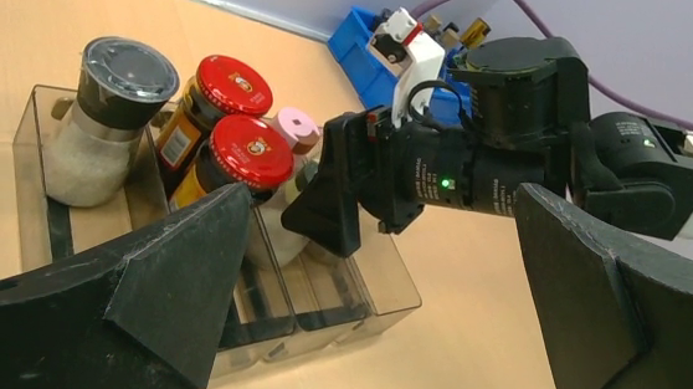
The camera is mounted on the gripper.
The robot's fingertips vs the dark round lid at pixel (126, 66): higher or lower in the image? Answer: lower
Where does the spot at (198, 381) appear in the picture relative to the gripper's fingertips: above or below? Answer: below
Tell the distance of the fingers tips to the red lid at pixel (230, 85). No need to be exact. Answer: about 27 cm
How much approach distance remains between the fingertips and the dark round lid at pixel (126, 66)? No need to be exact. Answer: about 17 cm
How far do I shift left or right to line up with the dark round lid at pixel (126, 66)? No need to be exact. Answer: left 18 cm
